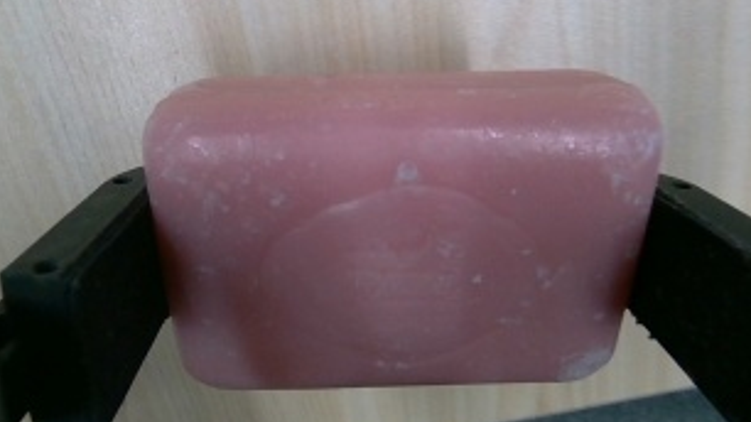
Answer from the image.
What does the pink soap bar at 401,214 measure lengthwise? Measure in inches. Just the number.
3
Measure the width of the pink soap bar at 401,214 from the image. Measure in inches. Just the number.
2
